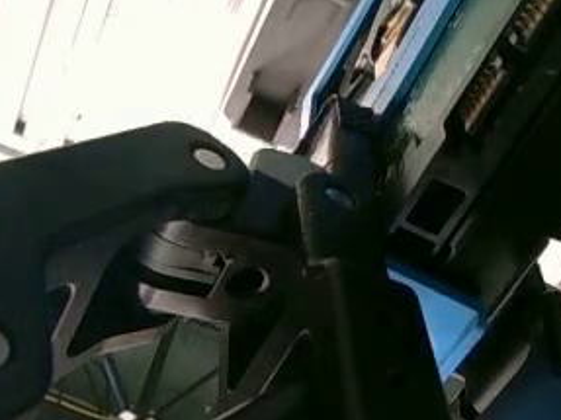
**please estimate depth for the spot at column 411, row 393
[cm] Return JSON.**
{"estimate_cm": 8.2}

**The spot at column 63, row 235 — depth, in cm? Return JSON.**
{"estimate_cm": 8.9}

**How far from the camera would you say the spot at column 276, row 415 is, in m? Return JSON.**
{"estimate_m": 0.081}

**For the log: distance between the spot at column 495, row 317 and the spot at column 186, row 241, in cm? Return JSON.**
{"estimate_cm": 5.4}

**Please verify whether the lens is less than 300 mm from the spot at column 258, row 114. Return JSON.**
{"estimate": false}

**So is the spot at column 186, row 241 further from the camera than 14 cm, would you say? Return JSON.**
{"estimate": false}

